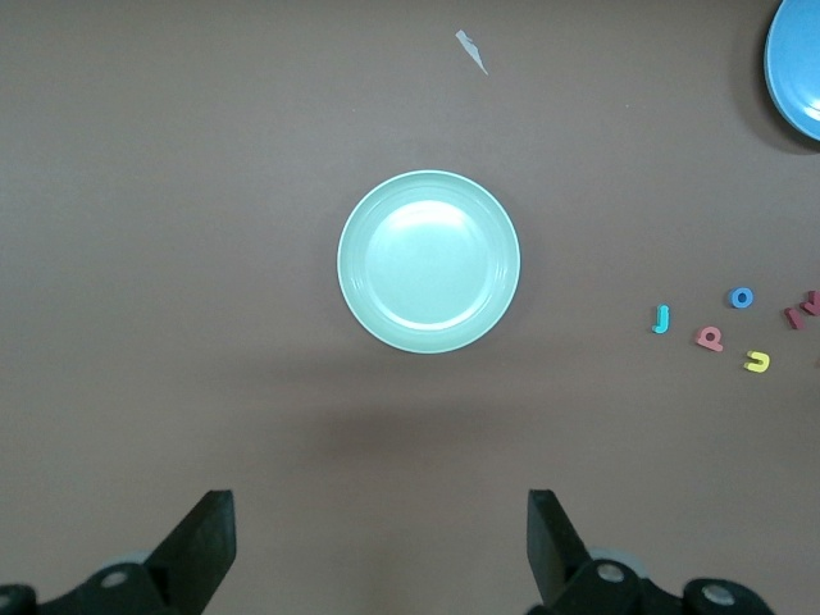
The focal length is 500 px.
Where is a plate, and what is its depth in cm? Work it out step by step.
Pixel: (428, 244)
Opposite edges: (337, 262), (519, 262)
Span in the image = 519 - 337 = 182 px
True span: about 19.7 cm
Distance = focal length * true span / span in the image = 500 * 19.7 / 182 = 54.1 cm
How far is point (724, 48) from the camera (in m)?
0.541
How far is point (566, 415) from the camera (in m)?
0.592
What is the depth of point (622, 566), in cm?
10.5
